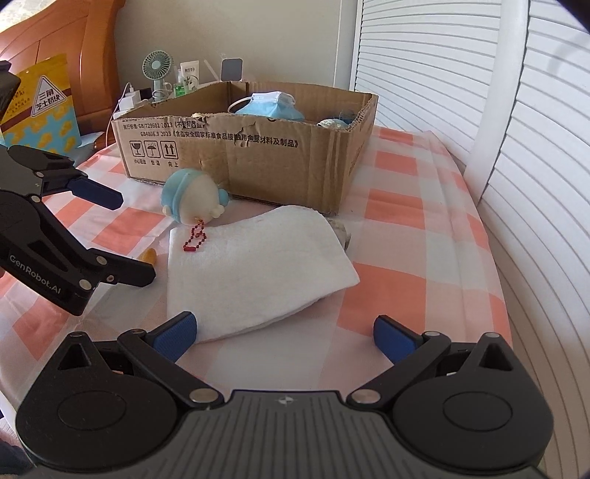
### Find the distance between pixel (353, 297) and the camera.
6.6 inches

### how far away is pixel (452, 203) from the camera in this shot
10.0 inches

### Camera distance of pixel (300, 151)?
7.6 inches

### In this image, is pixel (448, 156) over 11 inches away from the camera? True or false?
True

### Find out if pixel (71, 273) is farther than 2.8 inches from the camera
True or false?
True

